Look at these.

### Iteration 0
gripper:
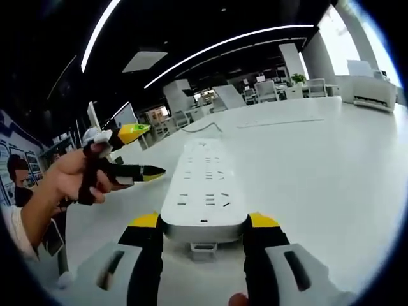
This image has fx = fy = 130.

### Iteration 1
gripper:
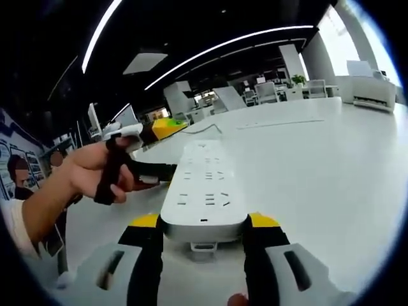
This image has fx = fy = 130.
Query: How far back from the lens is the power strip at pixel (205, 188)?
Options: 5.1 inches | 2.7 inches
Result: 5.1 inches
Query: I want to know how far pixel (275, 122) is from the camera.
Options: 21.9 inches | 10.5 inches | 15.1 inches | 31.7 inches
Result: 15.1 inches
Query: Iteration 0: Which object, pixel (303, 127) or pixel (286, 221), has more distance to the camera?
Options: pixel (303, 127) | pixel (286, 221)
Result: pixel (303, 127)
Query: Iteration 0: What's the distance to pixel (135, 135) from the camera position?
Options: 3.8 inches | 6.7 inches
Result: 6.7 inches
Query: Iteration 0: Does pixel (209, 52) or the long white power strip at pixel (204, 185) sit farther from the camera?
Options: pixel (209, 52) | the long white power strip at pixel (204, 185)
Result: pixel (209, 52)
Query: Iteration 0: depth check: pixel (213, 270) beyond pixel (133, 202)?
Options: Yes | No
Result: No
